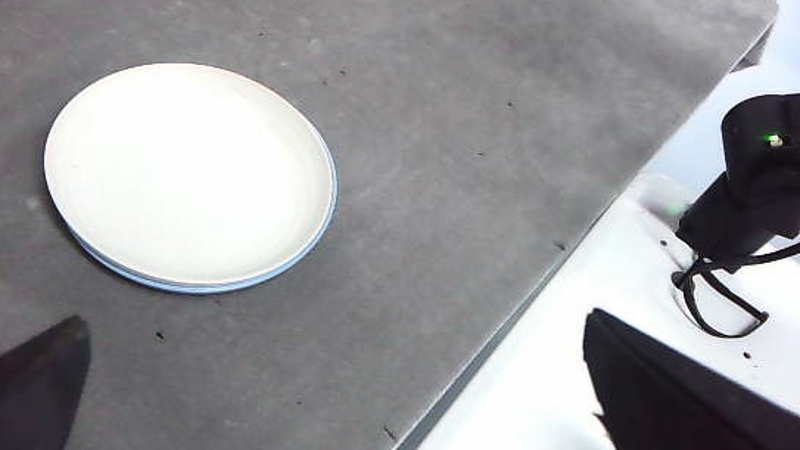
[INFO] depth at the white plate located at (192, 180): 503 millimeters
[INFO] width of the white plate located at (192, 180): 210 millimeters
